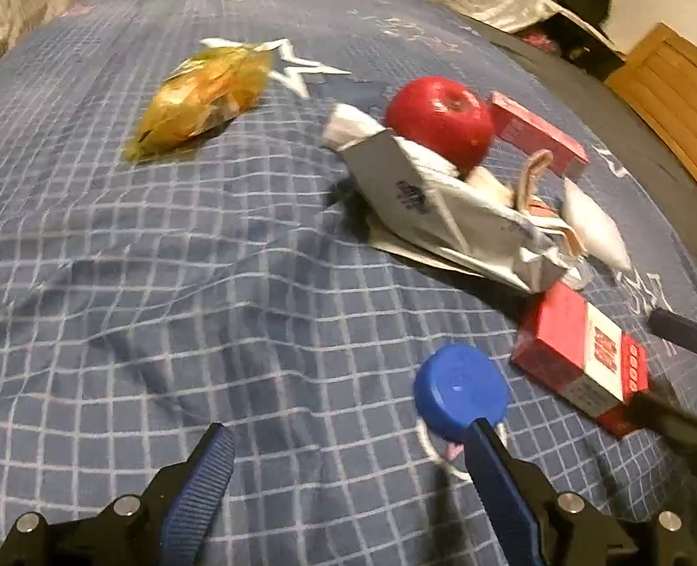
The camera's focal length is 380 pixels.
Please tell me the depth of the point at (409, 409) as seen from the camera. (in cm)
13
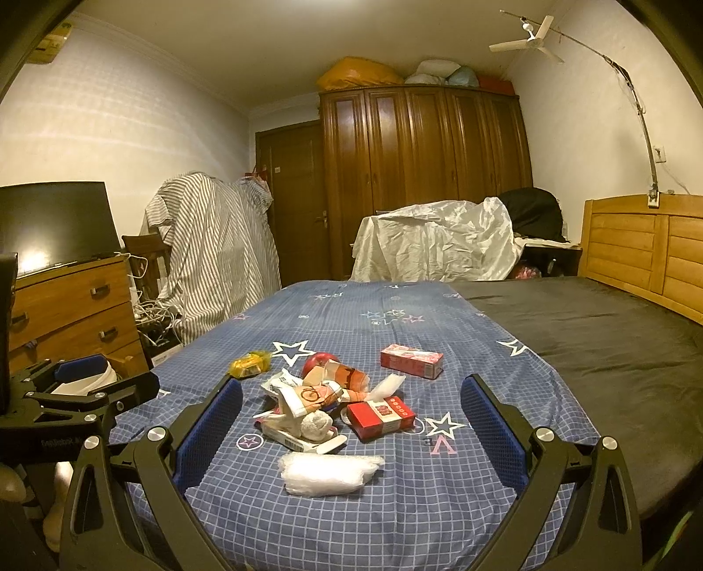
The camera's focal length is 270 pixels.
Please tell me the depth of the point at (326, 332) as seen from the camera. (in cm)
72
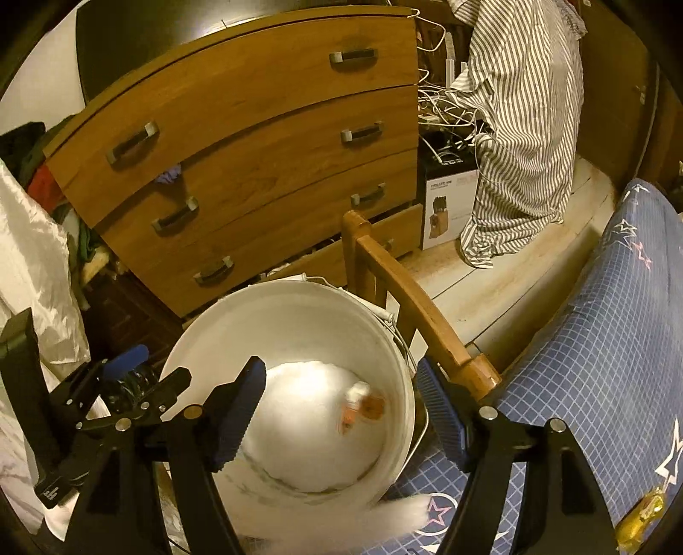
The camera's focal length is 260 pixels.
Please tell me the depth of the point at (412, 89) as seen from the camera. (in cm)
43
